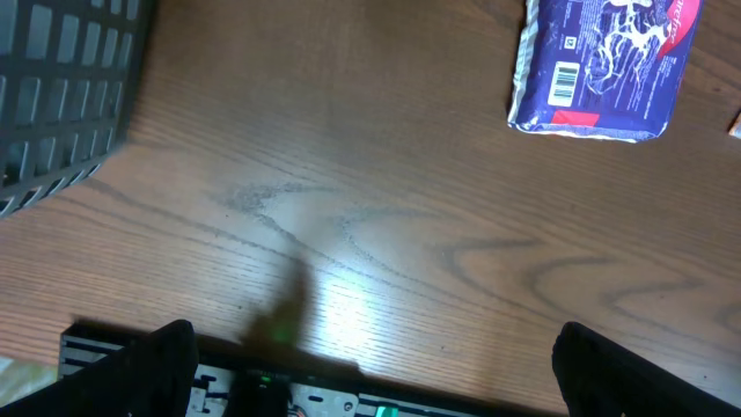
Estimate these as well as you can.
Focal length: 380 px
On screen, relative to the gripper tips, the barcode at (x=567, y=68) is higher.
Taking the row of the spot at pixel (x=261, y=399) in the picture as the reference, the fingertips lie above it.
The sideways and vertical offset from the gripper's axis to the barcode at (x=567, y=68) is 15 cm right and 4 cm up.
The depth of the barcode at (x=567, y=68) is 29 cm.
